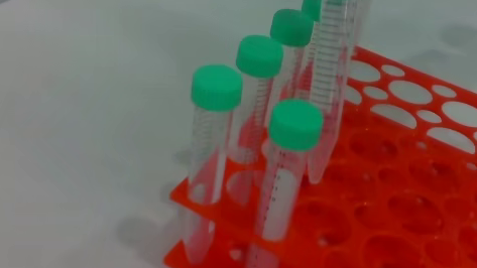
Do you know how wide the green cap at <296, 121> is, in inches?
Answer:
0.8 inches
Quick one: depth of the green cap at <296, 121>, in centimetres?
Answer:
23.7 centimetres
